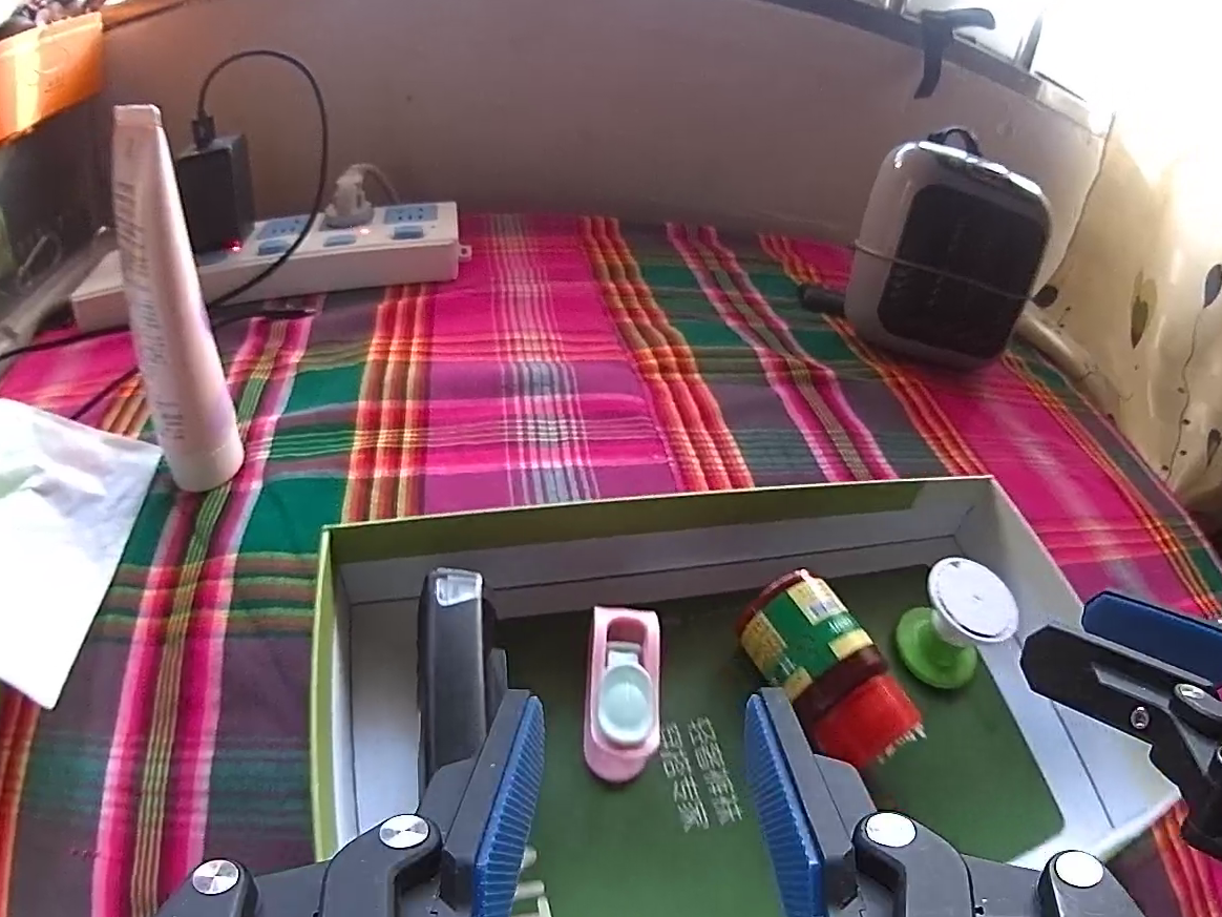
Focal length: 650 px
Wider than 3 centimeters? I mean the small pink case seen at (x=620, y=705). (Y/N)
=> N
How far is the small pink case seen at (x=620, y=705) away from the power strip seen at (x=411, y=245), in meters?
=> Around 0.291 meters, point to point.
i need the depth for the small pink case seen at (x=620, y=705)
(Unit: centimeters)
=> About 15.7 centimeters from the camera.
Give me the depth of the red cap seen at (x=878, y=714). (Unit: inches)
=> Maybe 6.4 inches.
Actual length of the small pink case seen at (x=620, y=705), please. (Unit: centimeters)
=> Roughly 4.8 centimeters at its longest.
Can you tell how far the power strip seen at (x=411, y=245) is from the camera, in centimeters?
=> It's about 32.0 centimeters away.
